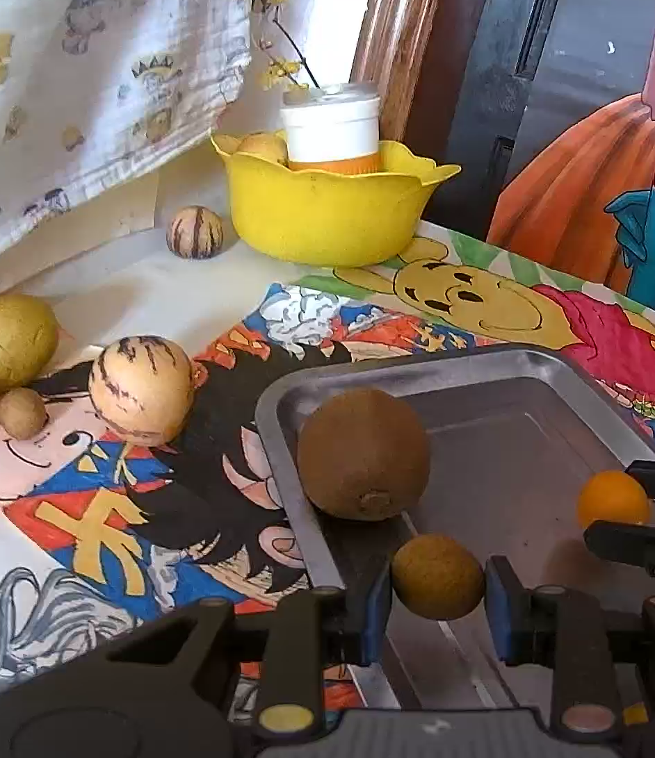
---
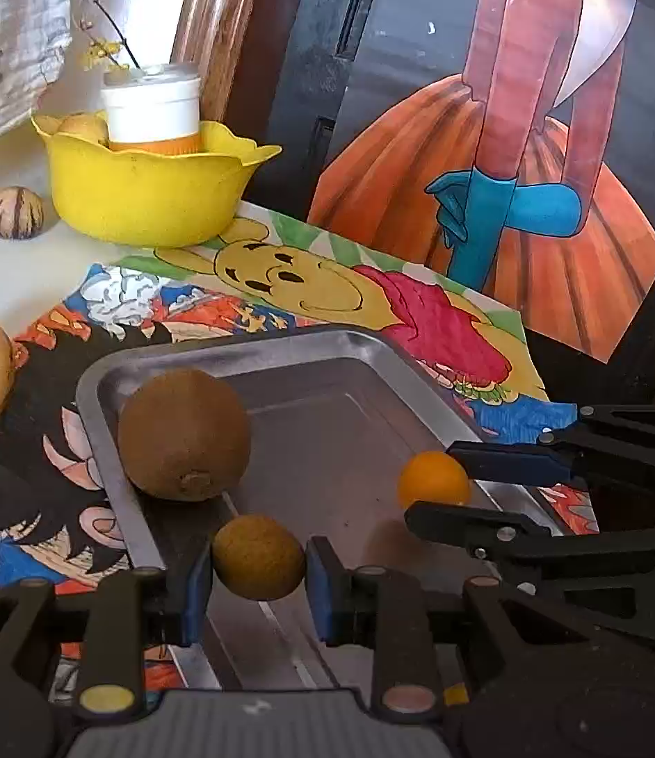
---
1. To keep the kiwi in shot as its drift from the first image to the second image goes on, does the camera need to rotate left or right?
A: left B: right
A
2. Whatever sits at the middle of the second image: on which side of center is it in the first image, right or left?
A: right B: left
A
